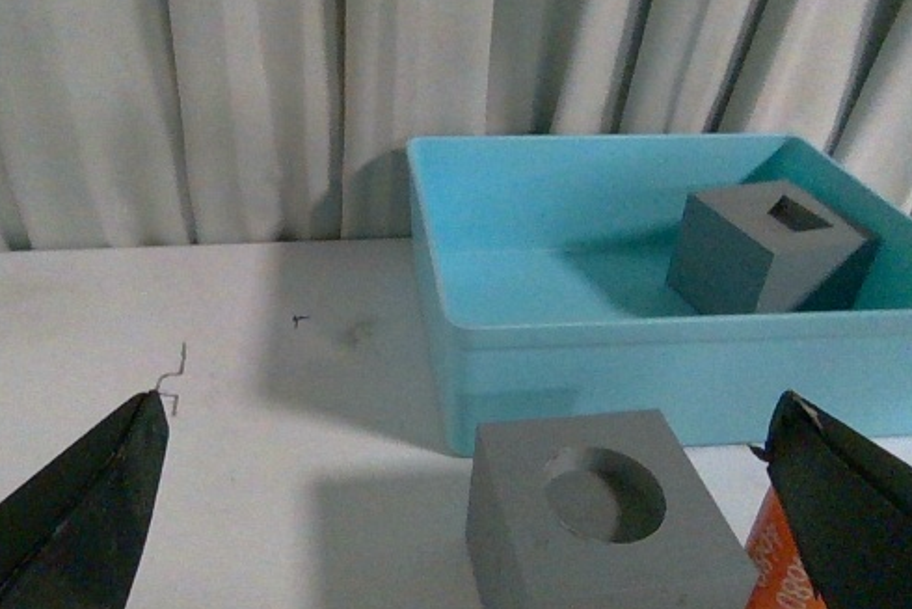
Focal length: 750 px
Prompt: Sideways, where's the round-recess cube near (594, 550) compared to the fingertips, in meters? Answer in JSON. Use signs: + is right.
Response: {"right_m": 0.072}

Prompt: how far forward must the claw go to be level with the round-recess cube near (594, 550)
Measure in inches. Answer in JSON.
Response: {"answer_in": 4.3}

